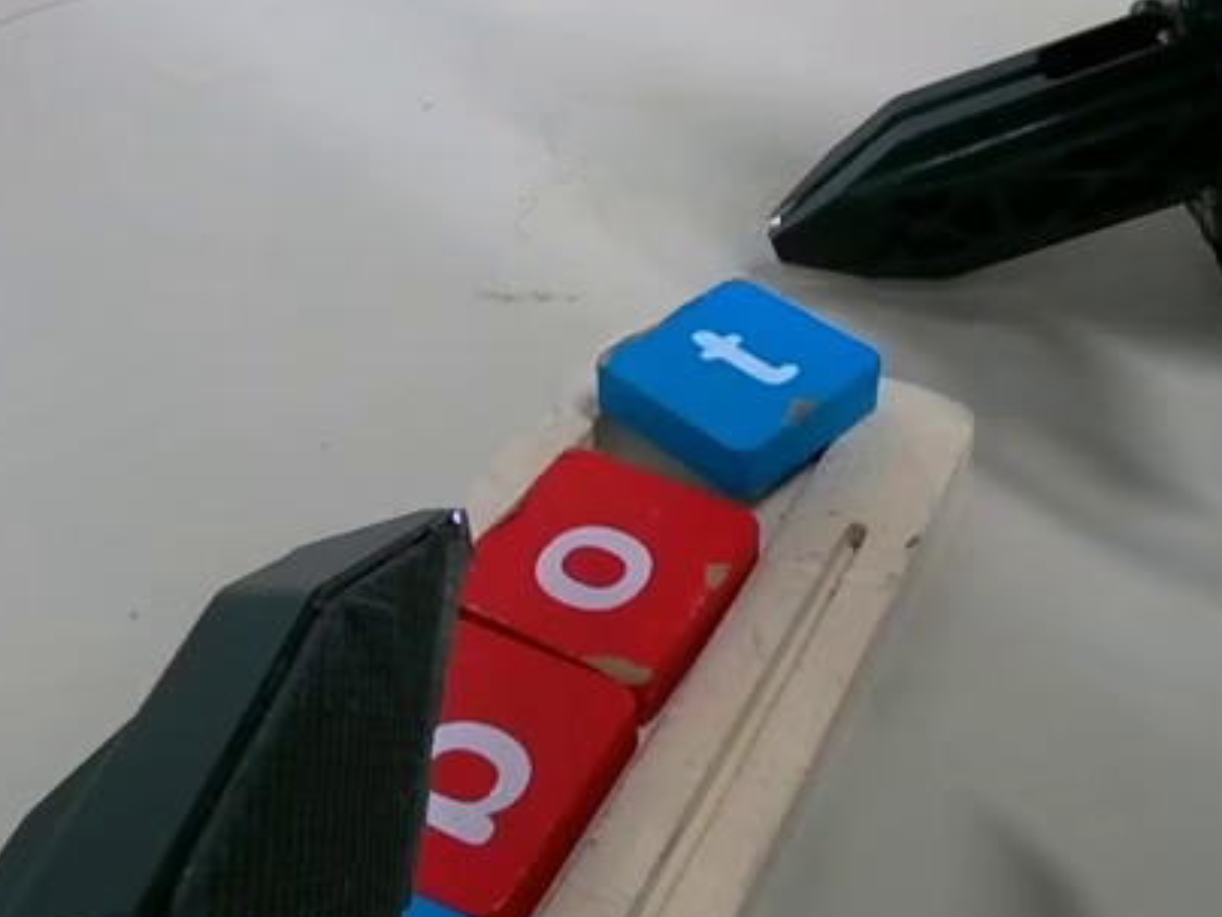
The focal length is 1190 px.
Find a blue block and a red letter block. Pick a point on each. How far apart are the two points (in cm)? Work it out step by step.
Blue block: pixel (742, 385), depth: about 17.7 cm
Red letter block: pixel (615, 567), depth: about 15.7 cm
Difference in the image plane: about 3.0 cm
Depth difference = 17.7 - 15.7 = 2.0 cm
Total distance = sqrt(difference in the image plane^2 + depth difference^2) = sqrt(3.0^2 + 2.0^2) = 3.6 cm
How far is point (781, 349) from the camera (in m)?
0.182
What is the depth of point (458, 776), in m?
0.133
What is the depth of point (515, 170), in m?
0.246
